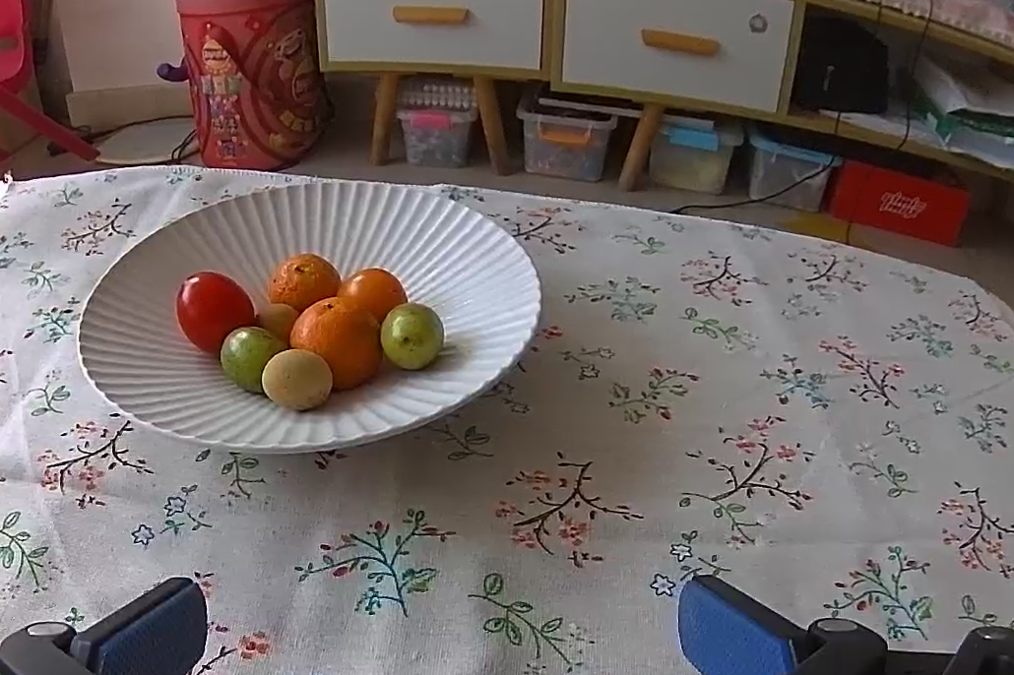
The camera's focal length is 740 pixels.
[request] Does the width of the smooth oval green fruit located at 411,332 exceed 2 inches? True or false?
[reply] false
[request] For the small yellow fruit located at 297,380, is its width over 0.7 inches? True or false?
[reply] true
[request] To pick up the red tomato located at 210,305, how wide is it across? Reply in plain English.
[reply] For the red tomato located at 210,305, the width is 1.3 inches.
